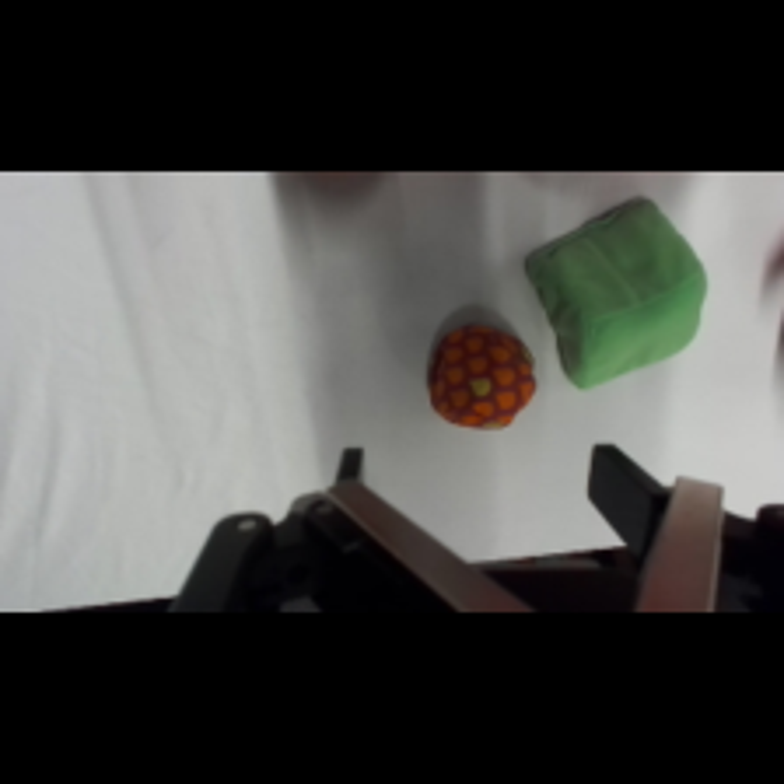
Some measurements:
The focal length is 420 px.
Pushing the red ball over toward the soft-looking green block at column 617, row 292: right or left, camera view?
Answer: Right.
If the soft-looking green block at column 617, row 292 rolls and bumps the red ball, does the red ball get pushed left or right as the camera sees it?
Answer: Left.
